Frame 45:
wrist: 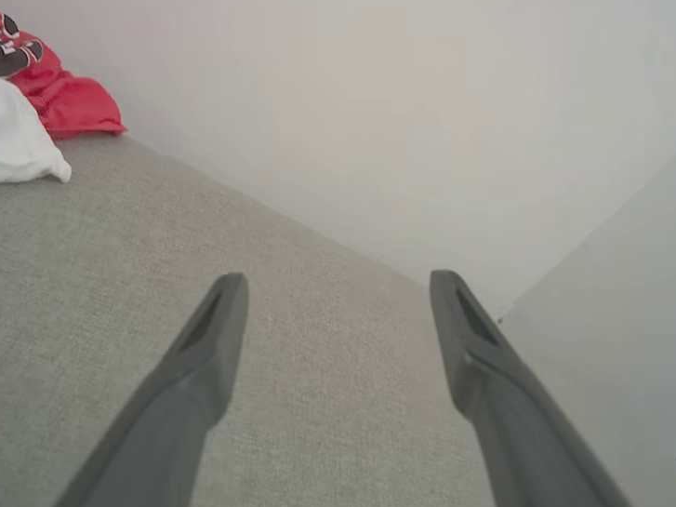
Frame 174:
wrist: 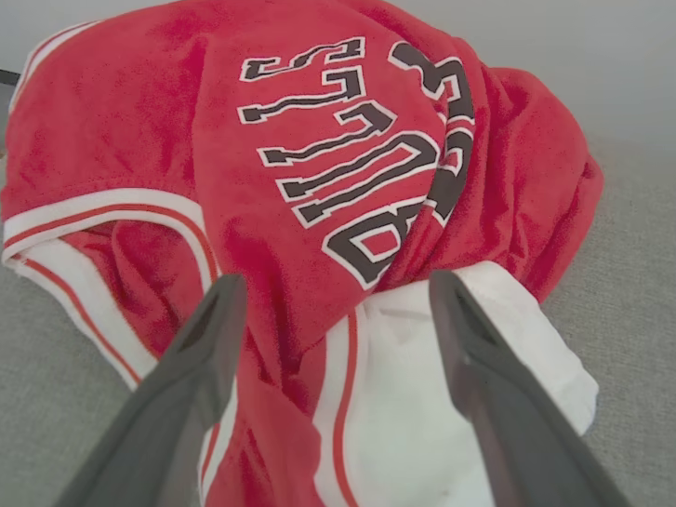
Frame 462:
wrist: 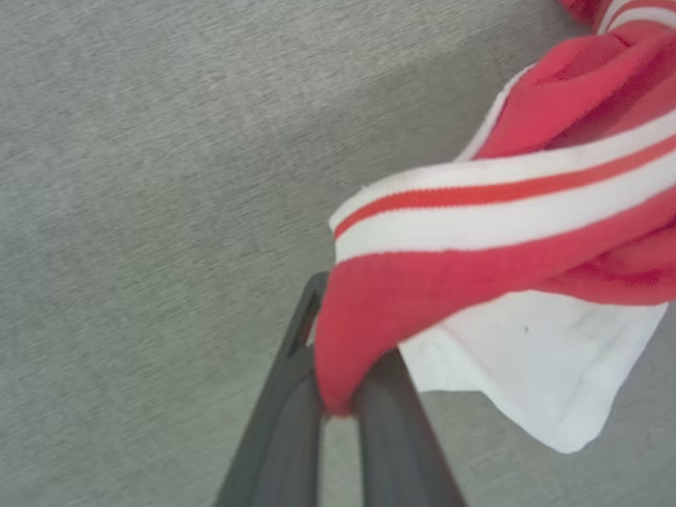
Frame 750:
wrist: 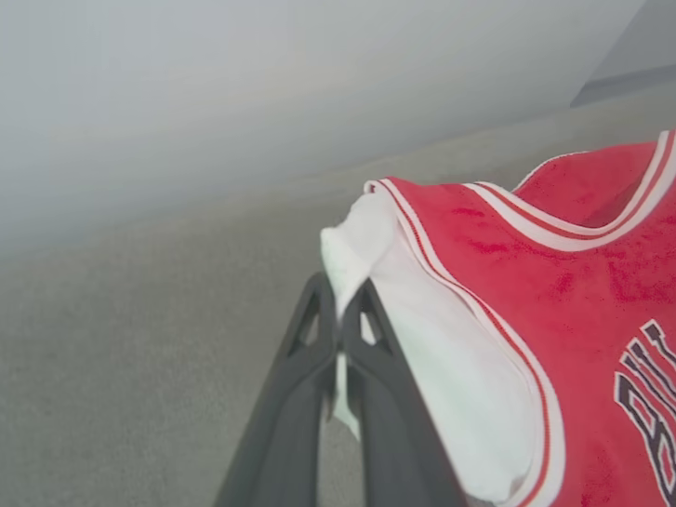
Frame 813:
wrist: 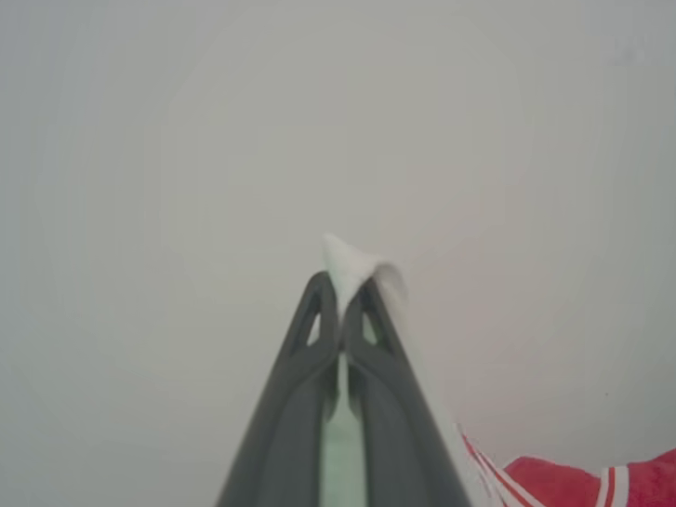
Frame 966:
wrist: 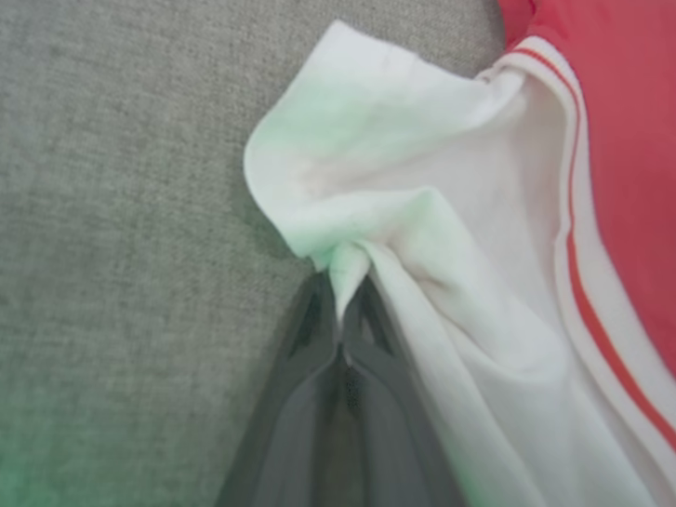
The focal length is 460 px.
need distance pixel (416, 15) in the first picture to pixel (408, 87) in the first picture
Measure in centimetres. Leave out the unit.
8.8
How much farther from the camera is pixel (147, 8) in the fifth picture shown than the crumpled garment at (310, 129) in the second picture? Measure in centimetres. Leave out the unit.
13.8
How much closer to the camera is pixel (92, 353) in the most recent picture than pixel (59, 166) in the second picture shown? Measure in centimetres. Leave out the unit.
13.3
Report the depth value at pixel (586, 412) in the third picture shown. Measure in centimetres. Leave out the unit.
16.7
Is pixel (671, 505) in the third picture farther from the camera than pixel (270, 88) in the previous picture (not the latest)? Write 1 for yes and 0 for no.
0
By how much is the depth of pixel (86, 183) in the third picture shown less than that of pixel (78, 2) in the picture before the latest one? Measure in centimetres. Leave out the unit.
16.1
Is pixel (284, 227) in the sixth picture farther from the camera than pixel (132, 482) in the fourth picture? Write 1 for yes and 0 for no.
0
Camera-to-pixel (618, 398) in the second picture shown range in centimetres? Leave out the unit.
20.4
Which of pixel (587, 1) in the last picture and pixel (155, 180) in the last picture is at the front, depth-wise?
pixel (155, 180) in the last picture
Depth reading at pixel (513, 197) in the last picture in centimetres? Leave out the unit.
12.1
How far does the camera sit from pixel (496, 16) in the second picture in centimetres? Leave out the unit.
34.0
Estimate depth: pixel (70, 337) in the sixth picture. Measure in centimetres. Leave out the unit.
7.4
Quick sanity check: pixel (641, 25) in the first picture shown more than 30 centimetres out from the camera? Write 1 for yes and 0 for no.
1
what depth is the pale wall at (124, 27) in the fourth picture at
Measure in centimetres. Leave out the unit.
32.8
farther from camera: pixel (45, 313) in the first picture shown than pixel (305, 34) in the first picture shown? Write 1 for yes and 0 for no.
0
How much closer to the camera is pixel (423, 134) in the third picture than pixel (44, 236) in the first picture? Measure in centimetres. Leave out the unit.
9.2
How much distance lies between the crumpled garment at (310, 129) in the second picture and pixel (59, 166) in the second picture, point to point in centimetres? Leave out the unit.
11.7
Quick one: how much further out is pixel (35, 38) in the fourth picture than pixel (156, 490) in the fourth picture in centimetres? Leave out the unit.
4.8
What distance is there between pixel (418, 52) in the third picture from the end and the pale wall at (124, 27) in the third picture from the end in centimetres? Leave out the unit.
27.0
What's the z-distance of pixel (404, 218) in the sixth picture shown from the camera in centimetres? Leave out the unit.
9.9
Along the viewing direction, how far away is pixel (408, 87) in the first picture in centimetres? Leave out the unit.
56.9
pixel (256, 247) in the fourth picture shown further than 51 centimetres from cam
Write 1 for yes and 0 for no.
0
